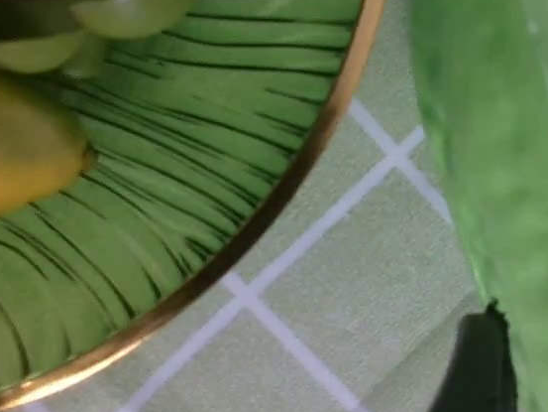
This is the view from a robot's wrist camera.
Q1. How far away from the viewer does the point at (287,36) sit in mm?
A1. 146 millimeters.

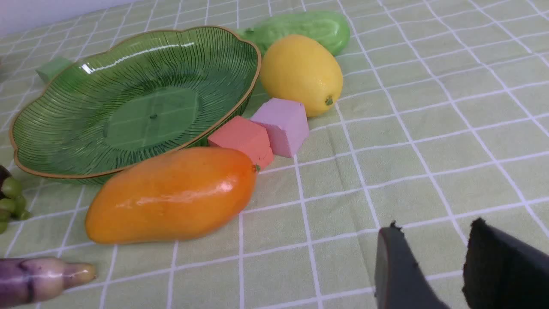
Q2. How far away from the viewer does the point at (185,68) sit in mm?
A2. 470 millimeters.

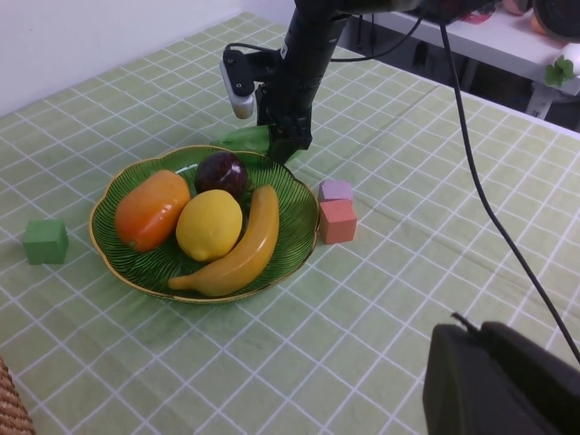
Q3. How far away from the viewer does the point at (235,256) sit in mm?
A3. 526 millimeters.

